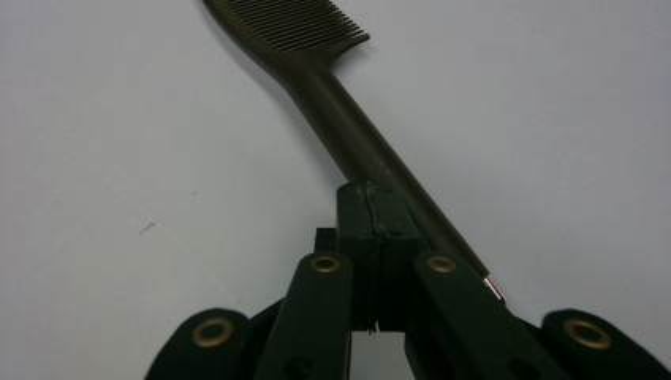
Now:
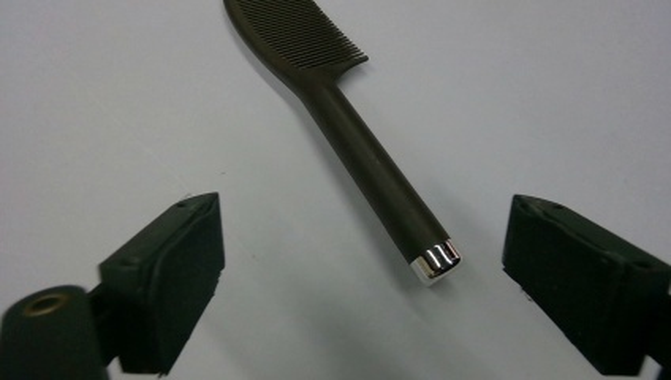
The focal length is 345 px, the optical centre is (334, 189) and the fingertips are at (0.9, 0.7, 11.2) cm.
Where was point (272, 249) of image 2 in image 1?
[263, 289]
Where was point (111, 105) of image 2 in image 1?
[48, 115]
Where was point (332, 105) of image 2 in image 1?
[325, 95]
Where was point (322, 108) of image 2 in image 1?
[312, 100]
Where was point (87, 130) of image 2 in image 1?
[17, 150]
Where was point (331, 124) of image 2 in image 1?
[327, 121]
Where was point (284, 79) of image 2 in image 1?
[265, 67]
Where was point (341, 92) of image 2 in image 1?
[336, 80]
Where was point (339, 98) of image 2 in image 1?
[334, 87]
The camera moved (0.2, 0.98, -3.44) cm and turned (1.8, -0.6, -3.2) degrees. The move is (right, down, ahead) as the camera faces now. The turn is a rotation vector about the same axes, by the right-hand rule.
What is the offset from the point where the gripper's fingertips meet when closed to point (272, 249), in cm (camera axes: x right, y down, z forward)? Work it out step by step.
Same point in image 1: (263, 289)
Lens distortion: small
Corrected for the turn = (263, 289) rotated by (-1.8, 0.6, 3.2) degrees = (260, 297)
Disparity in y = 297 - 249 = 48 px
Pixels from centre = 297 - 189 = 108 px
Depth = (focal length · move down - pixels from centre · move ahead) / disparity = (345 · 0.98 - 108 · (-3.44)) / 48 = (338.1 - (-371.52)) / 48 = 709.62 / 48 = 14.8 cm
Right of the camera = (x - centre x) · depth / focal length = (272 - 334) · 14.8 / 345 = -2.7 cm
Down from the camera = (y - centre y) · depth / focal length = (249 - 189) · 14.8 / 345 = 2.6 cm
From the fingertips = (right, down, depth) - fingertips = (-2.7, 2.6, 14.8) - (0.9, 0.7, 11.2) = (-3.6, 1.9, 3.6) cm
Would the fingertips close on that exact spot? no
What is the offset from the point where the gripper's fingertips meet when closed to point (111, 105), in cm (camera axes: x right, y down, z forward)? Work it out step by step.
Same point in image 1: (48, 115)
Lens distortion: small
Corrected for the turn = (48, 115) rotated by (-1.8, 0.6, 3.2) degrees = (60, 111)
Disparity in x = 60 - 111 = -51 px
Pixels from centre = 60 - 334 = -274 px
Depth = (focal length · move right - pixels from centre · move ahead) / disparity = (345 · 0.2 - (-274) · (-3.44)) / (-51) = (69 - 942.56) / (-51) = -873.56 / (-51) = 17.1 cm
Right of the camera ≈ -11.2 cm
Down from the camera ≈ -4.2 cm
From the fingertips = (right, down, depth) - fingertips = (-11.2, -4.2, 17.1) - (0.9, 0.7, 11.2) = (-12.1, -4.9, 5.9) cm
Would the fingertips close on that exact spot? no
